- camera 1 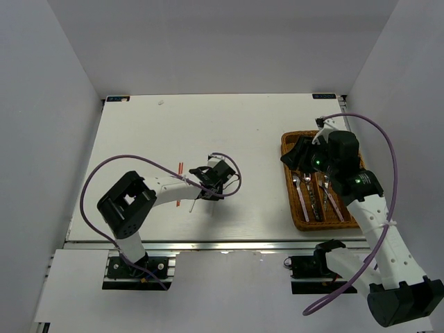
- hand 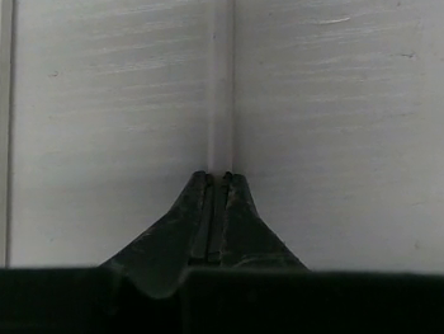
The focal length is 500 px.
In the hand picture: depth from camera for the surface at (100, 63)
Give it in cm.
13.7
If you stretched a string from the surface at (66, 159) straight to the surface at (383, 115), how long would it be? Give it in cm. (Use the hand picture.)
9.4
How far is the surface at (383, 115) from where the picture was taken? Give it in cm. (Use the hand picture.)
14.3
